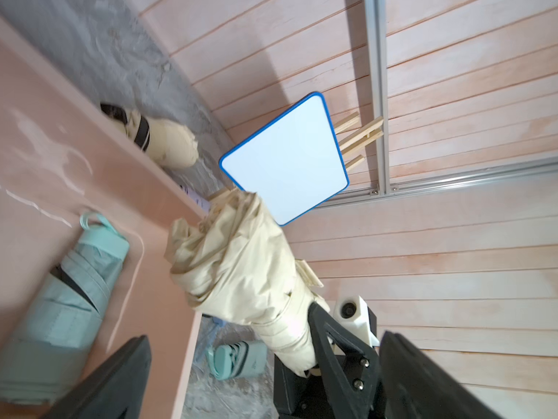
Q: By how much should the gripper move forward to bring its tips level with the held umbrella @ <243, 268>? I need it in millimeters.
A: I'd say 60 millimetres.
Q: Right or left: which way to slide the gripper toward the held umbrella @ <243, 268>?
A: Looks like left.
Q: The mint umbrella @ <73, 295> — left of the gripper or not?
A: yes
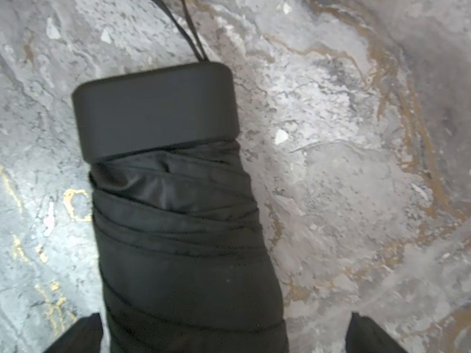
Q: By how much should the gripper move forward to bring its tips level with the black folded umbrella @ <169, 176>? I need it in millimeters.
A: I'd say 19 millimetres.
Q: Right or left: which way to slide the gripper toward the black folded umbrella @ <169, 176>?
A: Looks like left.
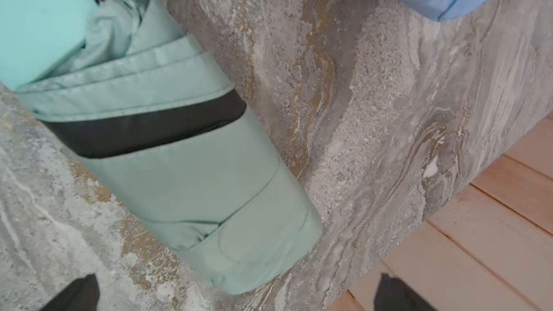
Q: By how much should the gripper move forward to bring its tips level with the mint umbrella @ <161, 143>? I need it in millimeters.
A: I'd say 26 millimetres.
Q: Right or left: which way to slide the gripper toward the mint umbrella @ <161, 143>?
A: Looks like left.
